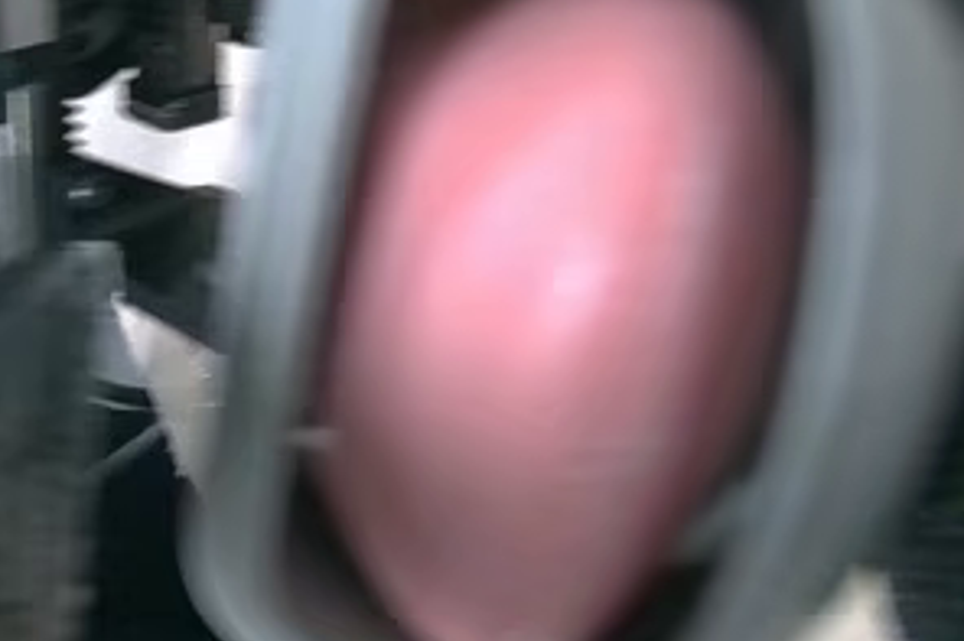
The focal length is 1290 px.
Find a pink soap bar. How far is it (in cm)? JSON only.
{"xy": [558, 310], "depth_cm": 6.4}
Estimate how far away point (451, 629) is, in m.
0.07
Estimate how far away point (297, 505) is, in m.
0.08
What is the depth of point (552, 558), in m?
0.07
